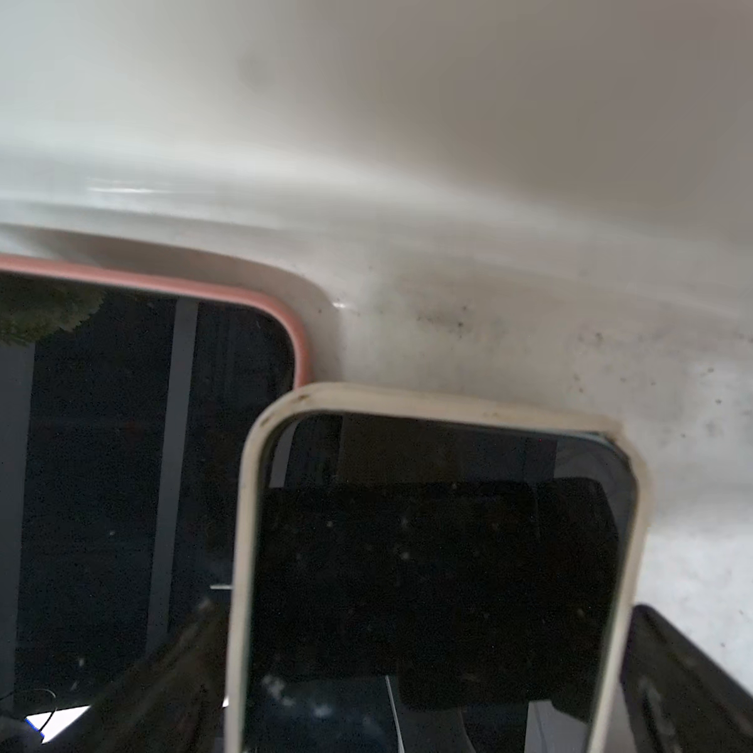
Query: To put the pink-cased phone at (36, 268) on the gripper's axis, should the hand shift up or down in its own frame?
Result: up
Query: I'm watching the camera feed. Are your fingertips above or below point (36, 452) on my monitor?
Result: below
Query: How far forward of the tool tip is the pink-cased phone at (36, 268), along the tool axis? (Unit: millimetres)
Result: roughly 20 millimetres
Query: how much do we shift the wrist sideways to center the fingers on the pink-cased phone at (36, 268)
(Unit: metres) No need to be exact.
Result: left by 0.08 metres
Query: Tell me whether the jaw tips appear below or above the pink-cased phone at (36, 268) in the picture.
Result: below
